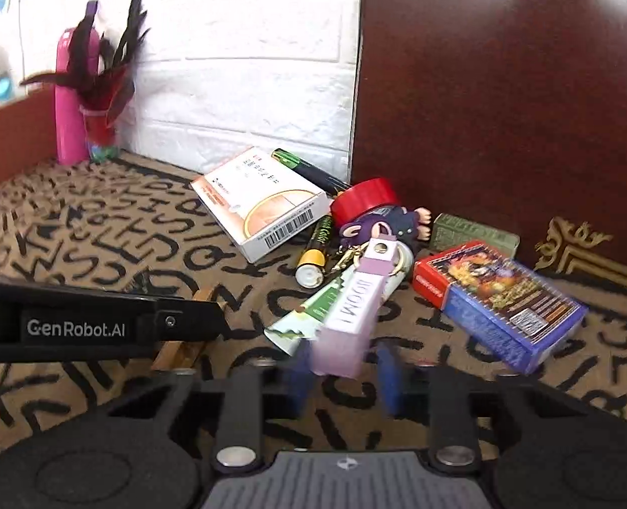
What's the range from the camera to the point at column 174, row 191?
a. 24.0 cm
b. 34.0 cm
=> b. 34.0 cm
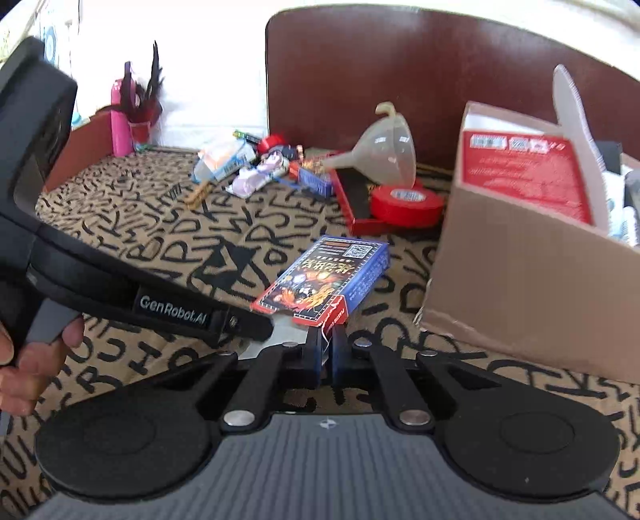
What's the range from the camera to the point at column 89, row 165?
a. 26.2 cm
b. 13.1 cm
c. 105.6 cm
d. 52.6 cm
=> d. 52.6 cm
